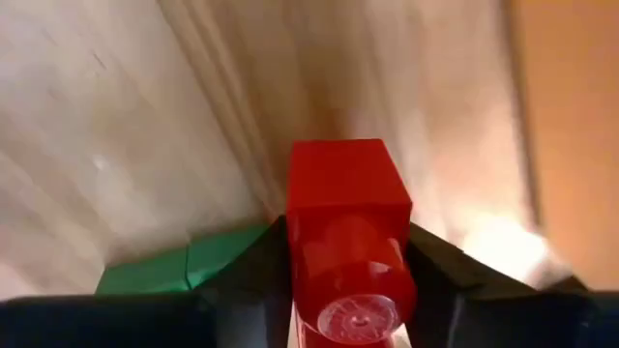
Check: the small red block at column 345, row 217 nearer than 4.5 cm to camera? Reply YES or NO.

NO.

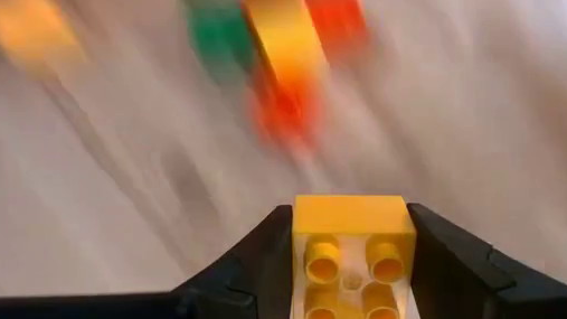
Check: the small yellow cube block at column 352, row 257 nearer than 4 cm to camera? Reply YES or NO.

NO.

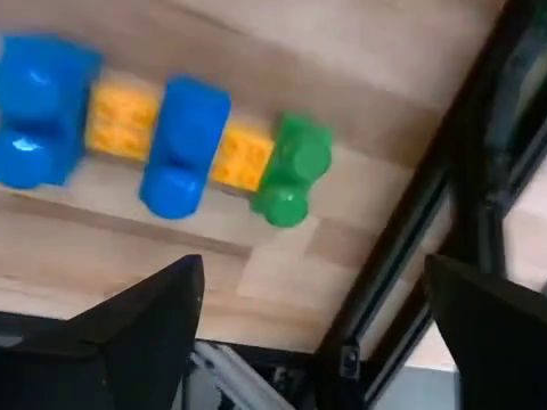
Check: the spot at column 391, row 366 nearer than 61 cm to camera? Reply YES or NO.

YES.

